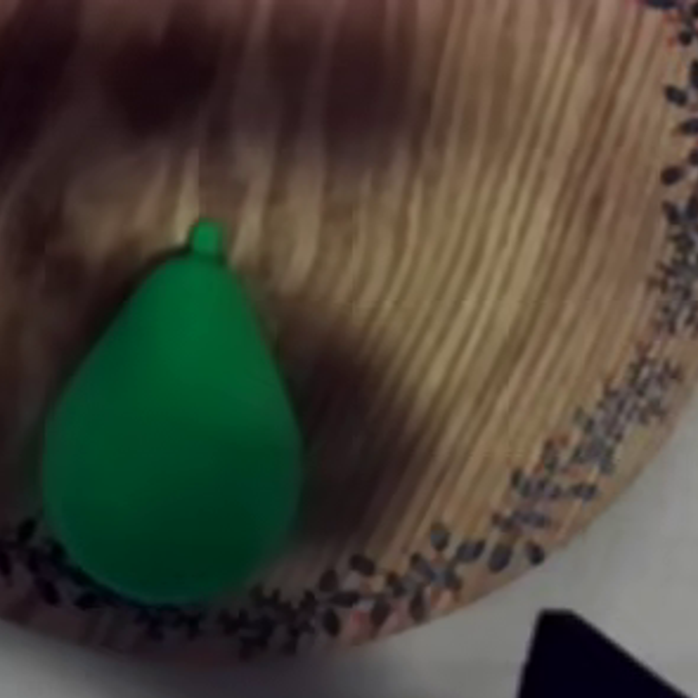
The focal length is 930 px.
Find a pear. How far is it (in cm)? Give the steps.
Location: (171, 434)
Endpoints: (114, 322), (223, 595)
Apparent size = √((223 - 114)² + (595 - 322)²) = 294 px
Actual size ≈ 6.6 cm
Depth = focal length × actual size / apparent size = 930 × 6.6 / 294 = 20.9 cm
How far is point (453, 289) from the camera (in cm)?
23.8
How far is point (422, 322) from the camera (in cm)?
24.0
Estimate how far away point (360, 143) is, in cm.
22.9
